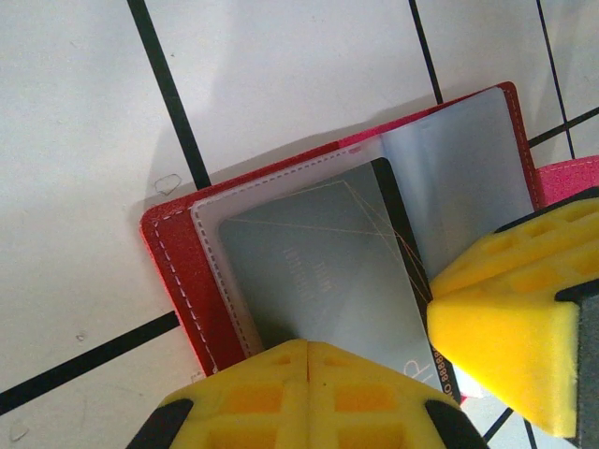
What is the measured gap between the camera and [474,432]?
56 mm

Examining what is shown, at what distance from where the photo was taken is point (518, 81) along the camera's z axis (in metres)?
0.172

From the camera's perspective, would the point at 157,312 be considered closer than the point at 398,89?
Yes

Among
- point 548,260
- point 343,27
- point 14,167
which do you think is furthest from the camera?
point 343,27

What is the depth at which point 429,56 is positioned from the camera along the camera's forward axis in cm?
13.9

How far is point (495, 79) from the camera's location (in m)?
0.162

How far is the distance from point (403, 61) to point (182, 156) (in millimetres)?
89

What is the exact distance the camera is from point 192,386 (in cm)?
6.9

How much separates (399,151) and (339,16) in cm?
4.7

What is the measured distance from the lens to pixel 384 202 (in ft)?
0.363

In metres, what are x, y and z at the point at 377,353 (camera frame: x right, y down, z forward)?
(0.023, 0.037, 0.107)

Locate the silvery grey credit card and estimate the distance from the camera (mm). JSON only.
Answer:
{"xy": [317, 271], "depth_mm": 99}

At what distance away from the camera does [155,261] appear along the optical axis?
81mm

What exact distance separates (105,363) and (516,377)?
0.094 m

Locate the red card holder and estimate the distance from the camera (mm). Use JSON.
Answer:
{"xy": [173, 253], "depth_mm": 83}

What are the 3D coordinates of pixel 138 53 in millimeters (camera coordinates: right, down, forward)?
(-37, -40, 85)

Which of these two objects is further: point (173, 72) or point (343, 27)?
point (343, 27)

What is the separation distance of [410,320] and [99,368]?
84 millimetres

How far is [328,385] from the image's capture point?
7.0 cm
